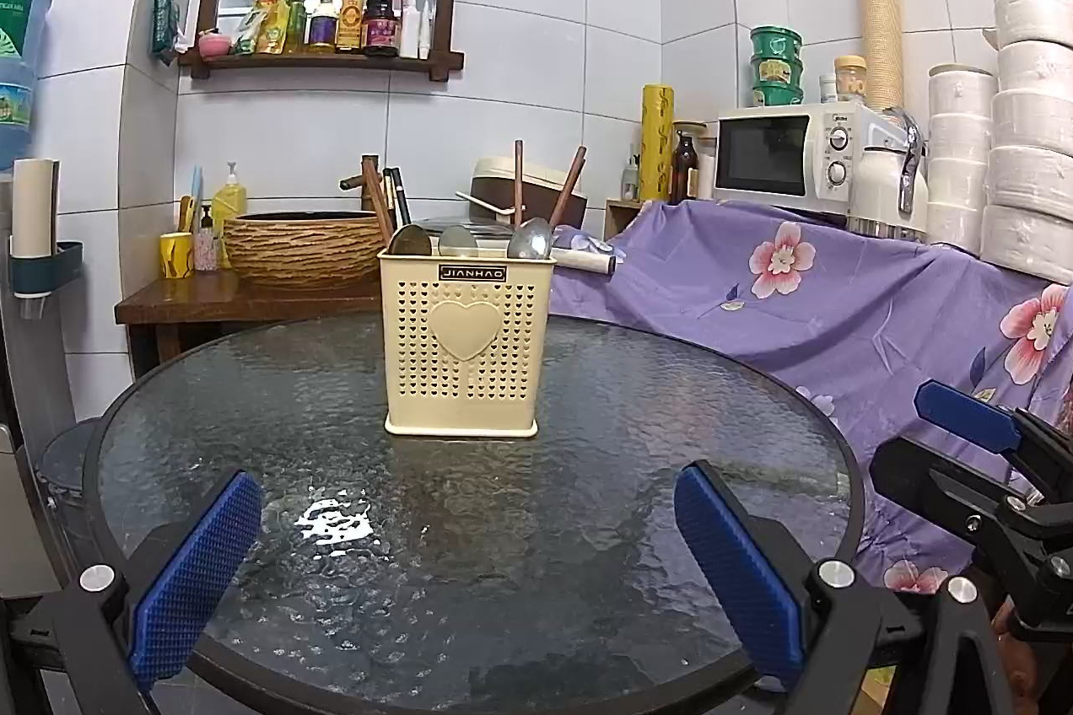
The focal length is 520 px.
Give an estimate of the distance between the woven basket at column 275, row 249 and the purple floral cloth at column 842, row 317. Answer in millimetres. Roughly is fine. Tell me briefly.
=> Straight line: 1042 mm.
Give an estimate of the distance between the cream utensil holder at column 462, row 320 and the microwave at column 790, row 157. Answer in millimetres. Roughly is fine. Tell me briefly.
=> Straight line: 983 mm.
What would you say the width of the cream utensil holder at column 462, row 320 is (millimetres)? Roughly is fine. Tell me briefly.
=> About 132 mm across.
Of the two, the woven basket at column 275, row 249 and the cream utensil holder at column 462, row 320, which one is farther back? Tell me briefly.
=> The farther one is the woven basket.
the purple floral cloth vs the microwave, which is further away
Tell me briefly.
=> My answer is the microwave.
